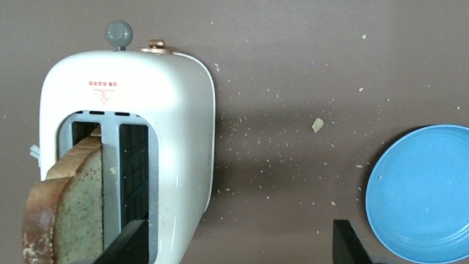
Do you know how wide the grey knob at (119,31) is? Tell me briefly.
0.023 m
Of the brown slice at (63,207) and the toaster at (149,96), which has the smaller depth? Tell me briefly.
The brown slice, by the look of it.
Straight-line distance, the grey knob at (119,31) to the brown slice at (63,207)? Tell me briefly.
Somewhere around 0.147 m.
